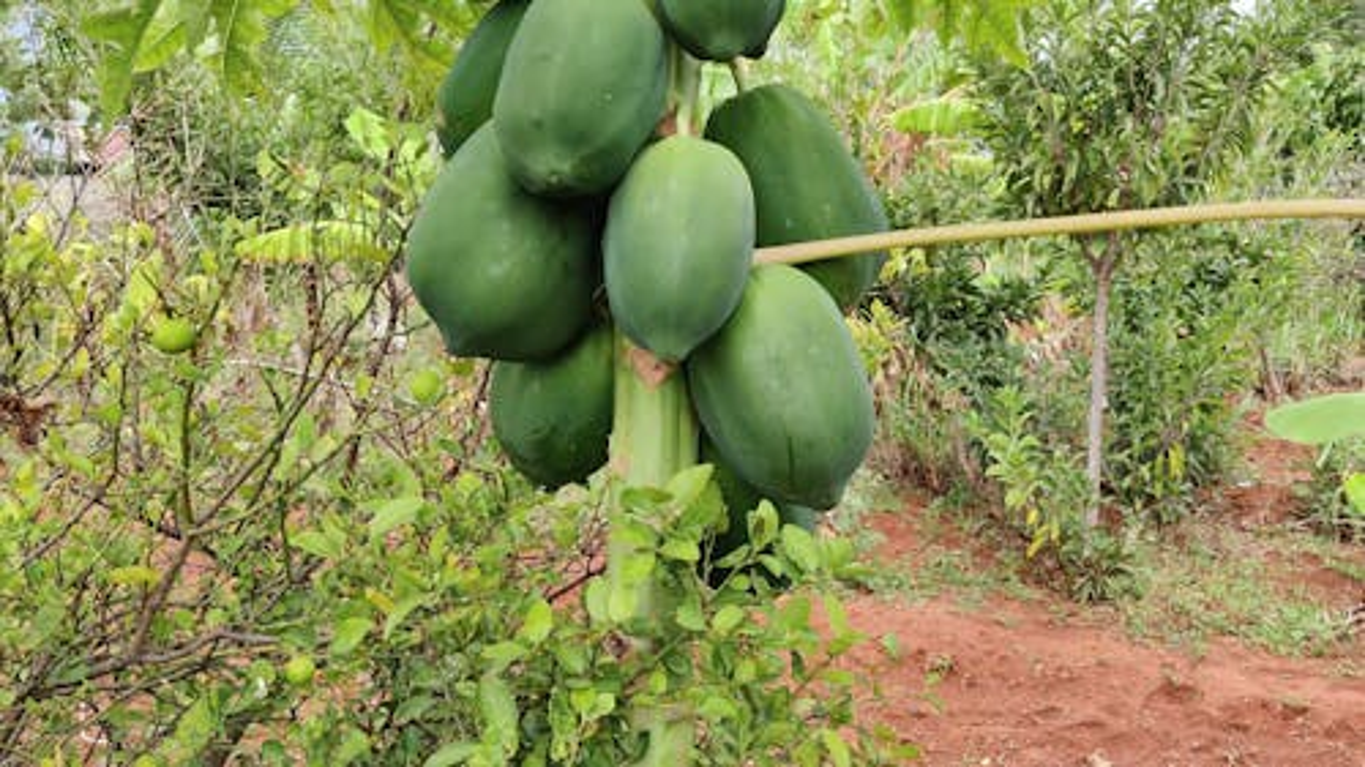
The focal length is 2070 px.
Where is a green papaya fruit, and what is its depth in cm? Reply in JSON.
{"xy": [784, 391], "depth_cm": 186.4}
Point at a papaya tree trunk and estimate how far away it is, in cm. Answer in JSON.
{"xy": [651, 462], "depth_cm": 191.4}
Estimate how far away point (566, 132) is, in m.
1.842
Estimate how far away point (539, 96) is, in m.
1.856
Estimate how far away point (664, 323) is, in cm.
183.8
